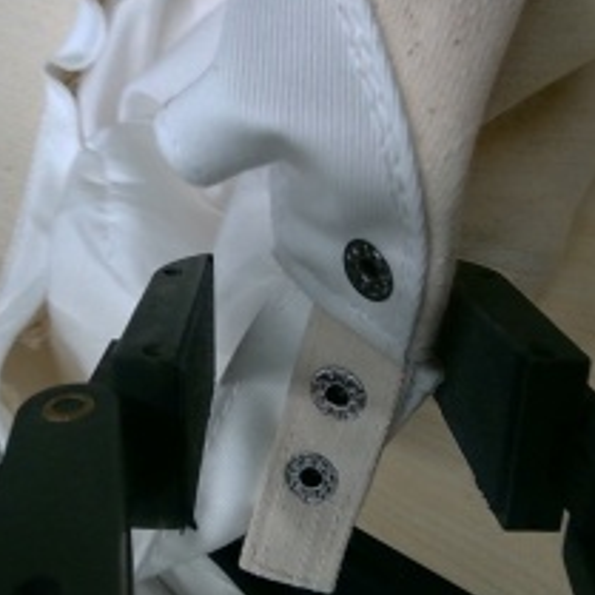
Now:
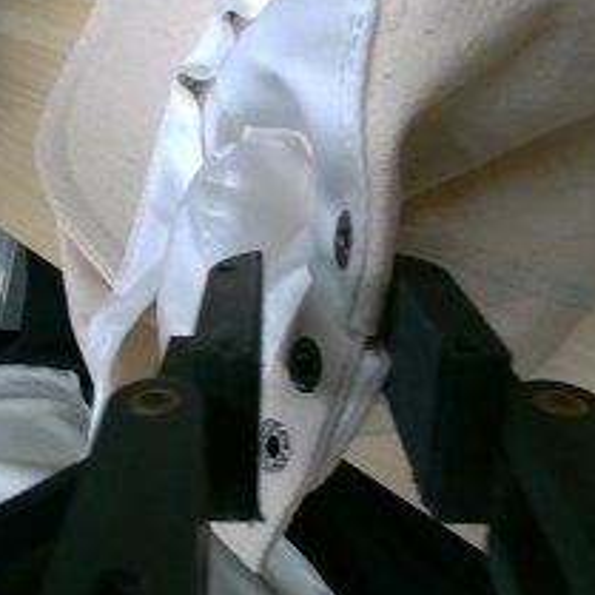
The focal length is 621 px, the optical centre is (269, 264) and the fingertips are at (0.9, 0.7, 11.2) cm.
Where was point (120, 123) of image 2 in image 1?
out of view
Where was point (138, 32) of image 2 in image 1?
[9, 29]
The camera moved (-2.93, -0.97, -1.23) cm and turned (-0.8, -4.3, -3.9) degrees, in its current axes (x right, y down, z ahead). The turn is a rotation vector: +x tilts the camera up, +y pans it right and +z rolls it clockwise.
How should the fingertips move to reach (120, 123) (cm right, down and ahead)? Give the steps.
Match in image 1: out of view, so can't triangulate
Depth ≈ 28.5 cm
Right of the camera = (x - centre x) * depth / focal length = (120 - 269) * 28.5 / 621 = -6.8 cm
Down from the camera = (y - centre y) * depth / focal length = (123 - 264) * 28.5 / 621 = -6.5 cm
Offset = (right, down, depth) - fingertips = (-6.8, -6.5, 28.5) - (0.9, 0.7, 11.2) = (-7.7, -7.2, 17.3) cm
Would the fingertips close on that exact spot? no
